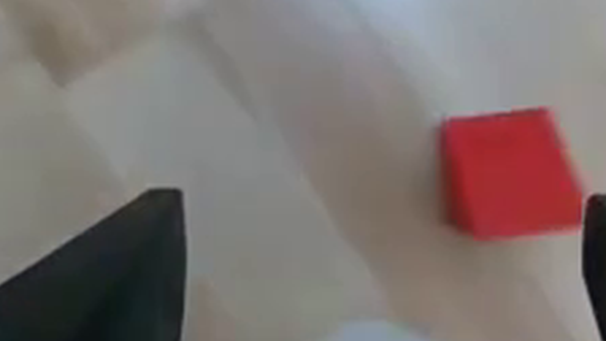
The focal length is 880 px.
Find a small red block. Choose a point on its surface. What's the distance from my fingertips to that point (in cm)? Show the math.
Where the fingertips would meet: at (402, 226), depth ≈ 10.9 cm
Small red block: at (515, 174), depth ≈ 22.5 cm
Ahead = object depth - fingertip depth = 22.5 - 10.9 = 11.6 cm
Right of the fingertips ≈ 4.0 cm
Down from the fingertips ≈ 0.6 cm
Total distance = √(ahead² + right² + down²) = √(11.6² + 4.0² + 0.6²) = 12.3 cm
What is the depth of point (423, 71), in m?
0.242
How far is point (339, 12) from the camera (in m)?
0.242
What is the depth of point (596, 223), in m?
0.105
